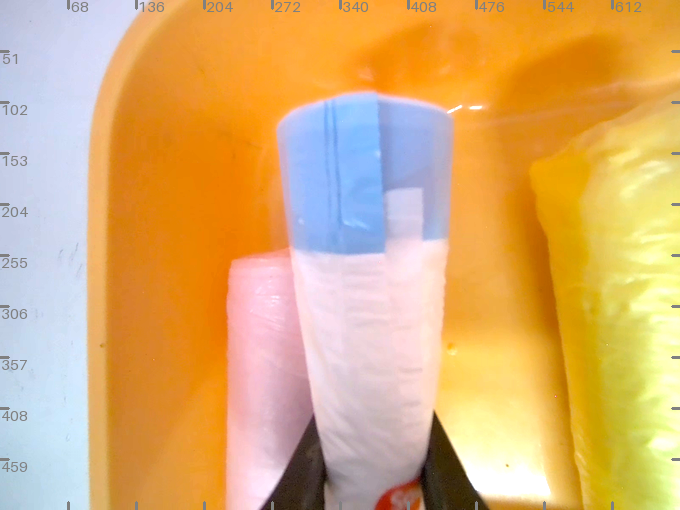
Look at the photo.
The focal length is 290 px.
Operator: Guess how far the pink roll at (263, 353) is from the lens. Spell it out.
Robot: One hundred four millimetres
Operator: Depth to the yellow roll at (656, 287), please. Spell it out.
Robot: Seventy-one millimetres
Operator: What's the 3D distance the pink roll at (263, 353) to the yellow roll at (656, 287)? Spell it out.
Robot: One hundred twenty-two millimetres
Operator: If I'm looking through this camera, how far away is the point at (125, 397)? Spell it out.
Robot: Ninety-five millimetres
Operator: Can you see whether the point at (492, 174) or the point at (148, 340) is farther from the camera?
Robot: The point at (492, 174)
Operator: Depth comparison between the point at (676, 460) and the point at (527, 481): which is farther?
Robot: The point at (527, 481)
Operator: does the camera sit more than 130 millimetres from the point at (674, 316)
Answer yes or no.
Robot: No
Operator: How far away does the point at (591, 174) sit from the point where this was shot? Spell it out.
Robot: Eighty millimetres
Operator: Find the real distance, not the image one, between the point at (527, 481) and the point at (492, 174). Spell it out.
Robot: One hundred thirty millimetres
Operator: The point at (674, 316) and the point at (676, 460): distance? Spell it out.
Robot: Thirty-nine millimetres
